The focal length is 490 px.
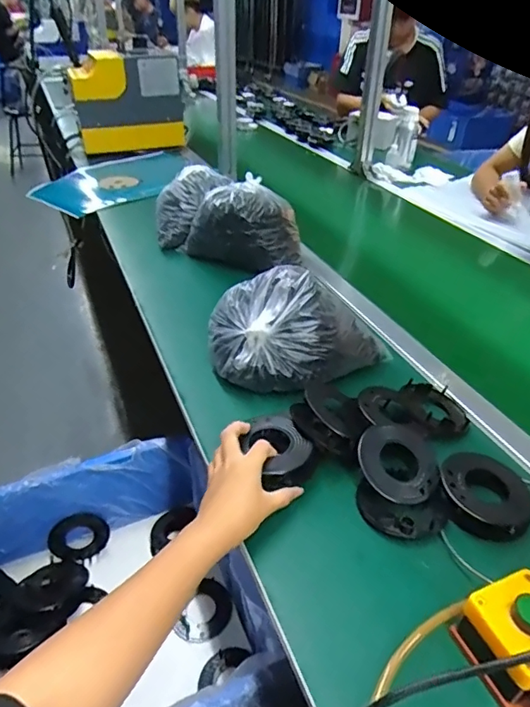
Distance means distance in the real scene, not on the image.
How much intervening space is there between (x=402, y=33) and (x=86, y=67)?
4.140 feet

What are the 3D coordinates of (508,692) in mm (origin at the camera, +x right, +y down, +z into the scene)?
(189, 263, 382)

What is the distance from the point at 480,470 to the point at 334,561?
0.19 m

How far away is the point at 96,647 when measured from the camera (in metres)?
0.36

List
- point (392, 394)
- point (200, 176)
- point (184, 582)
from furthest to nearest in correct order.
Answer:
point (200, 176)
point (392, 394)
point (184, 582)

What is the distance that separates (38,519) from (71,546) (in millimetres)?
89

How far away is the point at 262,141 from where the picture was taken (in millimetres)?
1965

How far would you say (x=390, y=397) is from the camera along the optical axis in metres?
0.66

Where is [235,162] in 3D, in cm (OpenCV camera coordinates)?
(-7.8, -50.3, 130.1)

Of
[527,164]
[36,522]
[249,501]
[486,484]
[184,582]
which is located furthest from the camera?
[527,164]

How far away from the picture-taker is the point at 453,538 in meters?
0.55

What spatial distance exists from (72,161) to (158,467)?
1219mm

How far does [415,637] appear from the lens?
0.41 m

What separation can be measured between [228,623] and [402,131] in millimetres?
1374

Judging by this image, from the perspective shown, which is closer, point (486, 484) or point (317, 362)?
point (486, 484)

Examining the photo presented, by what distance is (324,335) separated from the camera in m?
0.65

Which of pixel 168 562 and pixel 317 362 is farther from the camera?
pixel 317 362

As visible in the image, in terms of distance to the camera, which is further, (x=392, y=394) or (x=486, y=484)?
(x=392, y=394)

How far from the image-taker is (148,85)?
1.58 meters

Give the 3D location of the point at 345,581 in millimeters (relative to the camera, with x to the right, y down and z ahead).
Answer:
(83, 234, 508)

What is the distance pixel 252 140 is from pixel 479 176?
0.93m

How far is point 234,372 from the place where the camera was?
0.67 meters

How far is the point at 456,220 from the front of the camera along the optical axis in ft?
4.07
